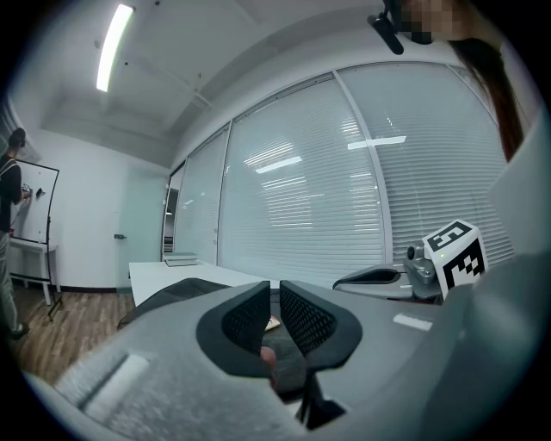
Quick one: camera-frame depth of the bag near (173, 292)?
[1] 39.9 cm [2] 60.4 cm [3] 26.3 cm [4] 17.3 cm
[3]
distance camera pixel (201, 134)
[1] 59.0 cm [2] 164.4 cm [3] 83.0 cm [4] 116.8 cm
[2]
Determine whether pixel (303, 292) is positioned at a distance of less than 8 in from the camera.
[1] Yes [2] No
[1]
